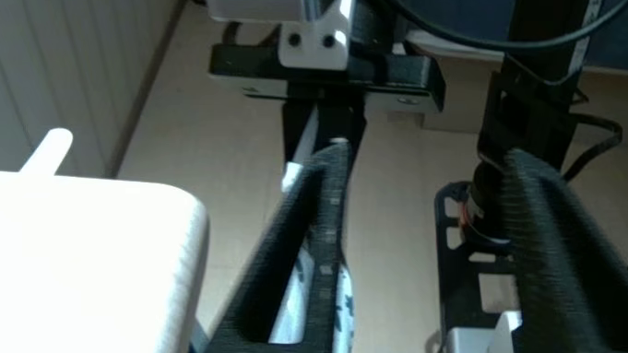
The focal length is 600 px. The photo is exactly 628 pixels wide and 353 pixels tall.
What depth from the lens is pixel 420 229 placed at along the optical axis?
1520 millimetres

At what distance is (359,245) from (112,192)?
1002mm

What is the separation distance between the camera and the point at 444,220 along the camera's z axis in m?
0.757

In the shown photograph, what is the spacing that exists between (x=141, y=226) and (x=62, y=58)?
0.855 m

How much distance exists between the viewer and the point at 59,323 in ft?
1.390

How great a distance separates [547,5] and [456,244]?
1.183 feet

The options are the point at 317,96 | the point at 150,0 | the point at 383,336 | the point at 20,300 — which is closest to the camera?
the point at 317,96

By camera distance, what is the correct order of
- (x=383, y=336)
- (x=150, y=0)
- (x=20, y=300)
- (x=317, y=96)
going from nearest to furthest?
1. (x=317, y=96)
2. (x=20, y=300)
3. (x=383, y=336)
4. (x=150, y=0)

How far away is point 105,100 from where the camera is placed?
1.475 m

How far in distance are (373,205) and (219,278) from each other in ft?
1.431

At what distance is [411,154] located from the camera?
1.707 m

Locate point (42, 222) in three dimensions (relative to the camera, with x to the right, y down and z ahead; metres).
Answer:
(-0.207, 0.036, 0.481)

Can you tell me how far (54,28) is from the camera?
118.2cm

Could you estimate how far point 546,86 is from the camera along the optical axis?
55.3cm

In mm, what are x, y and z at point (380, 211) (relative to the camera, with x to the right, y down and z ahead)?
(175, 93, 1547)

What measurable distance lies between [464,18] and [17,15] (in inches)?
36.18

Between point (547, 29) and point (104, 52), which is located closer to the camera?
point (547, 29)

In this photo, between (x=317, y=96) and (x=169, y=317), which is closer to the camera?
(x=317, y=96)

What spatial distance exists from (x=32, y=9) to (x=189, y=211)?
762 millimetres

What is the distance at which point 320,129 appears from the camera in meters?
0.288

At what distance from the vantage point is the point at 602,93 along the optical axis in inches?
63.88

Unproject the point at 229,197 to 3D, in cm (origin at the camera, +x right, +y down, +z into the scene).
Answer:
(-21.4, 5.6, 156.7)

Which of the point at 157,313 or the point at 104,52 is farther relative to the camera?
the point at 104,52
